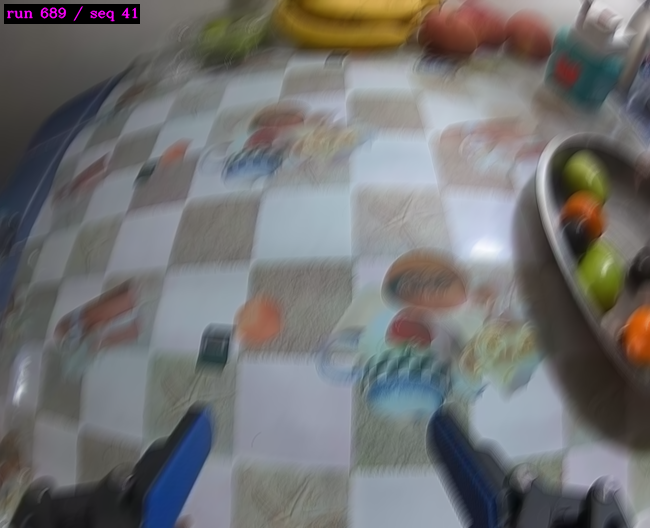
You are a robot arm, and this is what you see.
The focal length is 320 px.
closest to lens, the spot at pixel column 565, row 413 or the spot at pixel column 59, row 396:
the spot at pixel column 565, row 413
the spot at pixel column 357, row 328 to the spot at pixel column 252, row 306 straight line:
7 centimeters
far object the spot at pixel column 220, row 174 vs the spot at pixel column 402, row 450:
the spot at pixel column 220, row 174
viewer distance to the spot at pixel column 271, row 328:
19 centimeters
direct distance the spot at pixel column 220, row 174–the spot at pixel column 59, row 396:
23 centimeters
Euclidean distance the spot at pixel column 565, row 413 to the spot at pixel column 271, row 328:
19 centimeters
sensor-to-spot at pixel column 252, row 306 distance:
20 centimeters
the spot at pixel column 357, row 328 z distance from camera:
18 centimeters
